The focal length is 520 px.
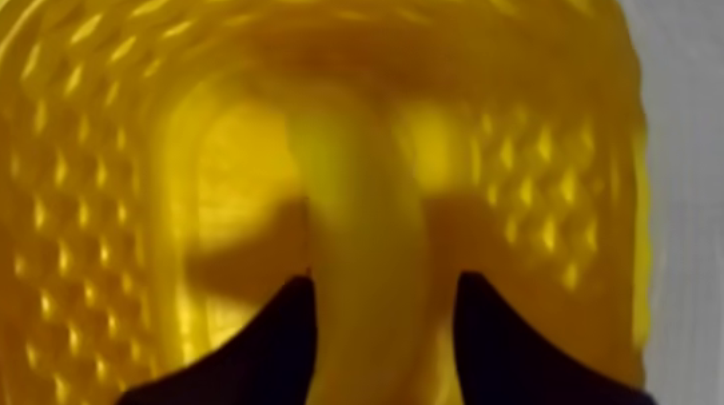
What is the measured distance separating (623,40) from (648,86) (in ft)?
0.085

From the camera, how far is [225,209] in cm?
19.8

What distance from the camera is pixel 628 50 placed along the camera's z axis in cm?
22.2

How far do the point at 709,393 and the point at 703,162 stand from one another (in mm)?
130

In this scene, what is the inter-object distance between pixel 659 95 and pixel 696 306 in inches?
4.40

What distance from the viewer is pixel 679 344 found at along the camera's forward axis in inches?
8.87

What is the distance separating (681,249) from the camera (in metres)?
0.225

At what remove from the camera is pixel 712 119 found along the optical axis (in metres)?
0.225

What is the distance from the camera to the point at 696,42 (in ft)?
0.737

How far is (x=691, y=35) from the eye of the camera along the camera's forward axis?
0.224 meters

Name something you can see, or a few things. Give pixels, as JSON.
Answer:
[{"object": "yellow basket", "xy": [75, 210]}, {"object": "yellow banana", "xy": [364, 237]}]

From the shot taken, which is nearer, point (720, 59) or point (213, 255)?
point (213, 255)

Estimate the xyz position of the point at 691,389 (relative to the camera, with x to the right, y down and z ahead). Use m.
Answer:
(0.175, 0.103, 0.226)

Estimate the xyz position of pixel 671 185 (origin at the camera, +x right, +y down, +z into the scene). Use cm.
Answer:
(15.2, -0.8, 22.4)

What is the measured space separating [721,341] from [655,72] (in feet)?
0.497

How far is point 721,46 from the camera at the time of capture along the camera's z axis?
0.226 m
